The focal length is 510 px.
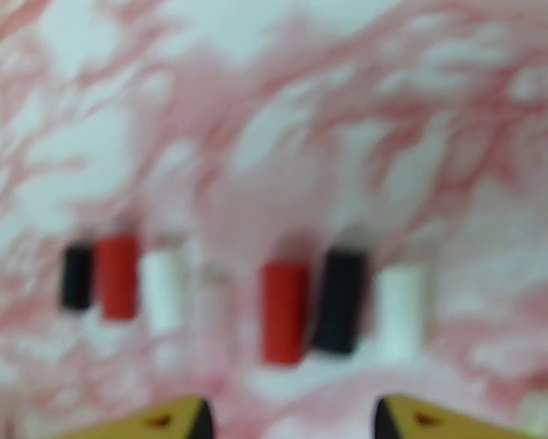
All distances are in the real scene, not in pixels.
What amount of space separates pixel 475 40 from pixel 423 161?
0.050 m

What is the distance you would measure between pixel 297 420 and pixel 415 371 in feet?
0.163

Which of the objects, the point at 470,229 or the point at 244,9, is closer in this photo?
the point at 470,229

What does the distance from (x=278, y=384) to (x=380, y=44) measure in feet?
0.443

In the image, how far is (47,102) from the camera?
0.244 metres

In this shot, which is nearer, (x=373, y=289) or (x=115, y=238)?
(x=373, y=289)

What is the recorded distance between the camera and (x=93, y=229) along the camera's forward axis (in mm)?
225

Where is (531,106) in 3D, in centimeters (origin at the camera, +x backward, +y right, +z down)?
(-15.5, 9.0, -3.8)

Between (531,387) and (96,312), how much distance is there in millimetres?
187

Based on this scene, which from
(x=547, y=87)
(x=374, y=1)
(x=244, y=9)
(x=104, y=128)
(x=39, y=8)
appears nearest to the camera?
(x=547, y=87)

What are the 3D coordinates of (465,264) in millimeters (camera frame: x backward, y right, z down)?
(-162, 65, 16)

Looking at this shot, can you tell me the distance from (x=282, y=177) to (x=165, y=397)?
108 mm

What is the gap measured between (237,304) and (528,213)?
0.373 ft

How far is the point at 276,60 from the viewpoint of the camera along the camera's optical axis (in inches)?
7.62

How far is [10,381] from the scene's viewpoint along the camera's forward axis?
9.73 inches

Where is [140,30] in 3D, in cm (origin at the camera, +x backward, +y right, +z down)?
(-22.2, -6.5, -9.0)

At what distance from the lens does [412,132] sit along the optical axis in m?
0.172

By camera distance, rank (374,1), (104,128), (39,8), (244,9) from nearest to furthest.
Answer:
(374,1) → (244,9) → (104,128) → (39,8)

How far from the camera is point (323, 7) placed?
187 mm

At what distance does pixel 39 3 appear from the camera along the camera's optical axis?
0.258m

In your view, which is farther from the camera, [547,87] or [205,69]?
[205,69]

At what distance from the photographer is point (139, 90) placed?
8.62 inches

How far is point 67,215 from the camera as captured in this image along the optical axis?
232mm
